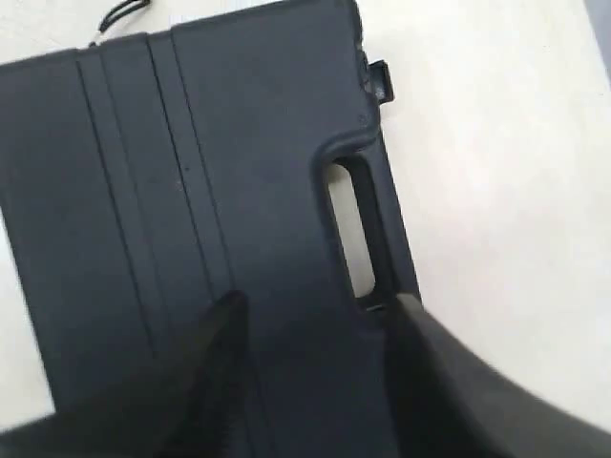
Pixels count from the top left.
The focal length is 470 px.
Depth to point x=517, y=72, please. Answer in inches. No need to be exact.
approximately 15 inches

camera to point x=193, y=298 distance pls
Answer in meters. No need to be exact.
approximately 0.26 meters

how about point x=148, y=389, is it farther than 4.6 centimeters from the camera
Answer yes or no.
yes

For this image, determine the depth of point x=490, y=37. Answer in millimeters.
approximately 371 millimeters

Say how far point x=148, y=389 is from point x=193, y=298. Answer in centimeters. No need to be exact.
approximately 19 centimeters

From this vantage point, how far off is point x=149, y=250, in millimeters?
approximately 257 millimeters

